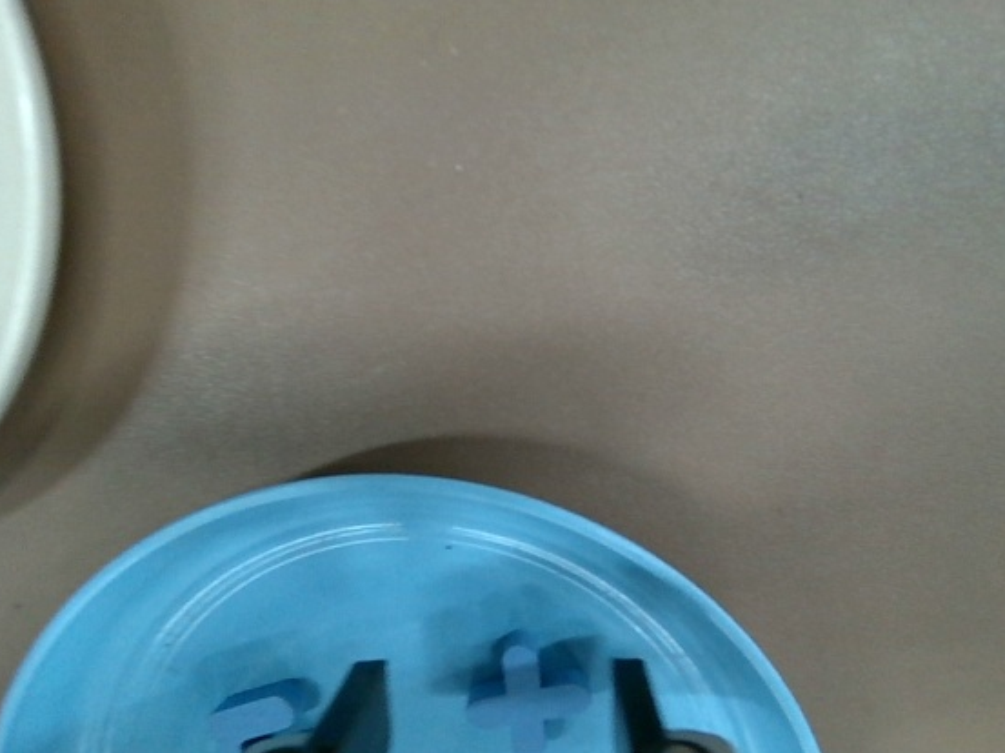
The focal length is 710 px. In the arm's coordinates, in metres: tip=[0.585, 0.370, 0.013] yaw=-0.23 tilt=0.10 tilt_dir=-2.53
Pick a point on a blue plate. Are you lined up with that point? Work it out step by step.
Blue plate: pixel (122, 619)
Where the gripper would land: (499, 684)
Offset right in the image ≈ -0.086 m
Offset up in the image ≈ 0.018 m
Image right, in the arm's axes = (cos(yaw), sin(yaw)) = (cos(-0.23), sin(-0.23)) = (0.974, -0.228)
Image up, in the arm's axes = (-sin(yaw), cos(yaw)) = (0.228, 0.974)
Move = offset right * image right + offset up * image up = -0.086 * (0.974, -0.228) + 0.018 * (0.228, 0.974) = (-0.080, 0.037) m
Goal = tip + move = (0.585, 0.370) + (-0.080, 0.037) = (0.505, 0.407) m
Length of the move = sqrt((-0.080)^2 + 0.037^2) = 0.088 m
Lined up (within 0.02 m)? 0.088 >= 0.02, so no
